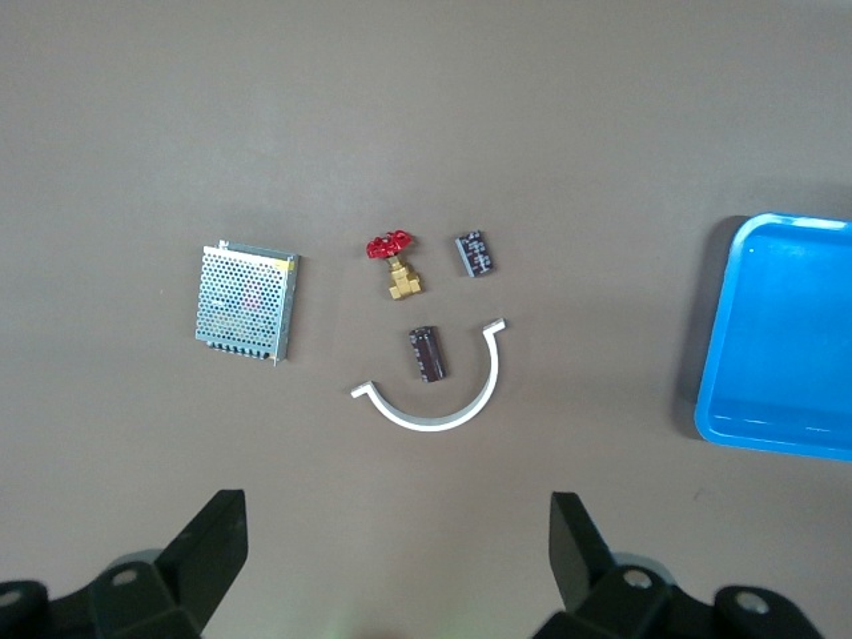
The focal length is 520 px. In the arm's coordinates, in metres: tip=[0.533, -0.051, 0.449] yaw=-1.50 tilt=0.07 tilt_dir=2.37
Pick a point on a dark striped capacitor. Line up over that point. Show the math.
Dark striped capacitor: pixel (424, 338)
Going straight down, the gripper lands at: (441, 325)
Error right in the image ≈ -0.020 m
Error up in the image ≈ -0.012 m
Image right, in the arm's axes = (cos(yaw), sin(yaw)) = (cos(-1.50), sin(-1.50)) = (0.071, -0.997)
Image up, in the arm's axes = (-sin(yaw), cos(yaw)) = (0.997, 0.071)
Move = error right · image right + error up · image up = -0.020 · (0.071, -0.997) + (-0.012) · (0.997, 0.071) = (-0.013, 0.019) m
New position = tip + move = (0.533, -0.051) + (-0.013, 0.019) = (0.520, -0.032) m
Length of the move = √((-0.013)² + 0.019²) = 0.023 m
Lined up already (within 0.02 m)? 0.023 ≥ 0.02, so no
